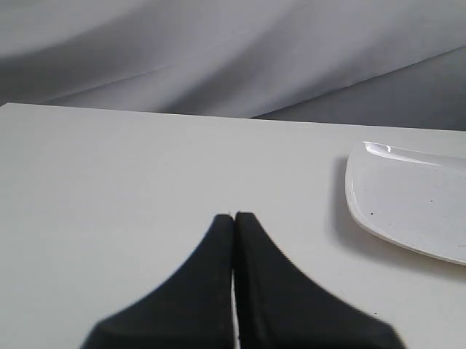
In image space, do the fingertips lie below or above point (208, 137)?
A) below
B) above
A)
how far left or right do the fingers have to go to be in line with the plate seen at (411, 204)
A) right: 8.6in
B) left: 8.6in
A)
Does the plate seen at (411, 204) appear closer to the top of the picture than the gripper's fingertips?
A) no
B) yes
B)
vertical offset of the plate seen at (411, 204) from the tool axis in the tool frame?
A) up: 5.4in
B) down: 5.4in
B)
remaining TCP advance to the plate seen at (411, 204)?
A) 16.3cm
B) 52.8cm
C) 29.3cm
C)
